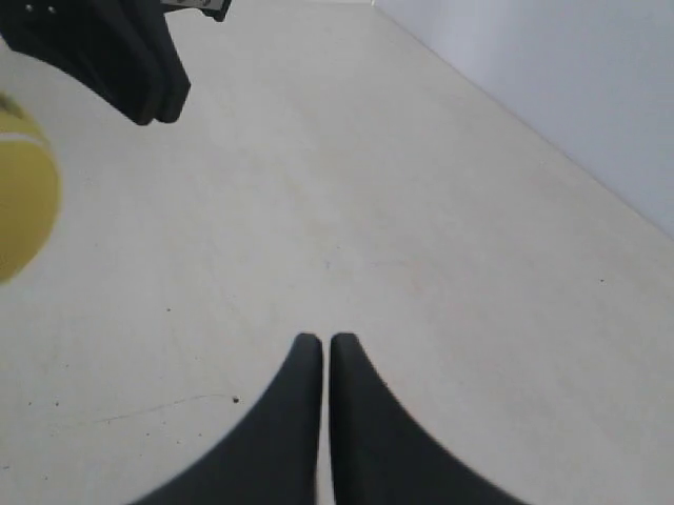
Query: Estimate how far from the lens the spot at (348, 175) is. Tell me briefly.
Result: Roughly 537mm.
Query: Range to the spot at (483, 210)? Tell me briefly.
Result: Estimated at 535mm.
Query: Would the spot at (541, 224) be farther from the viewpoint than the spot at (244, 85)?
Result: no
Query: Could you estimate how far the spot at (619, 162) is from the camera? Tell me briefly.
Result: Close to 601mm.
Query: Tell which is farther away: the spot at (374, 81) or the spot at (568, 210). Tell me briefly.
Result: The spot at (374, 81) is the farther one.
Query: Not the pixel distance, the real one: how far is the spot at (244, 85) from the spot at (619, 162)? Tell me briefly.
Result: I get 453mm.
